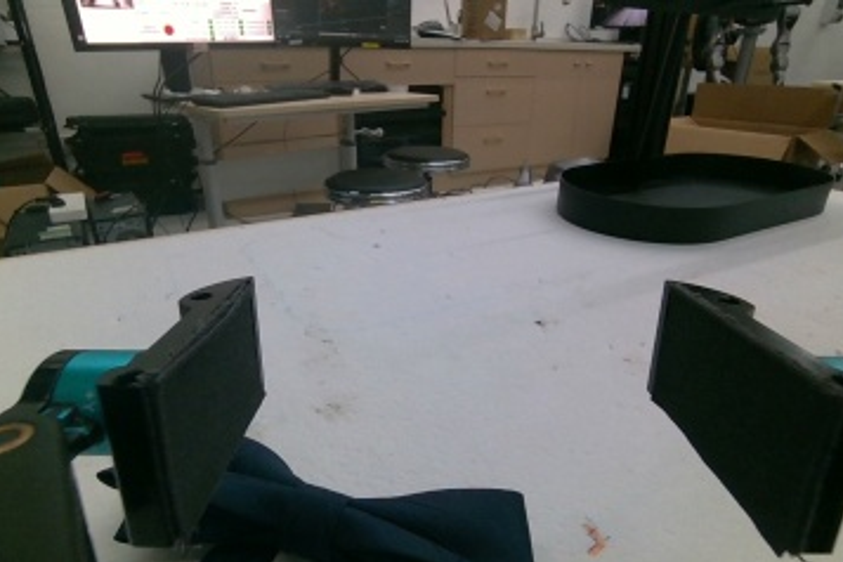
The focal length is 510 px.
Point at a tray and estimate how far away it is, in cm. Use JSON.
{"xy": [648, 208], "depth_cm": 39.2}
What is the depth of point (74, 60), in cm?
256.1
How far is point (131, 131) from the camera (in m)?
2.328
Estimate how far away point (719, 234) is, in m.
0.400
